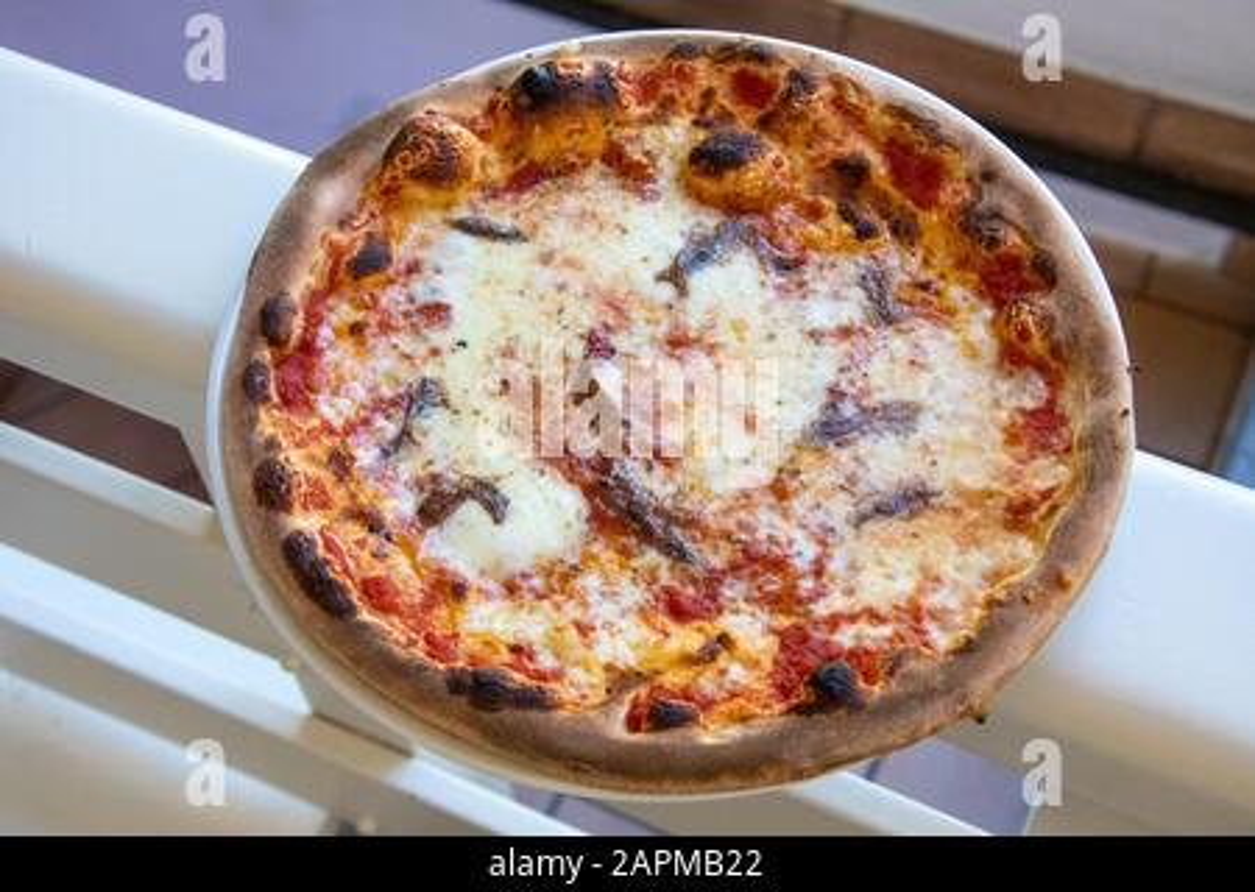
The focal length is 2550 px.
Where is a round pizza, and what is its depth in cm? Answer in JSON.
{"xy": [673, 411], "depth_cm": 89.7}
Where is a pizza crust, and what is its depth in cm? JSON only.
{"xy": [695, 745], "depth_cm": 81.9}
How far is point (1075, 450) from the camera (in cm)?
86.8
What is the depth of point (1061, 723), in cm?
84.7
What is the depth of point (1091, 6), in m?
1.333
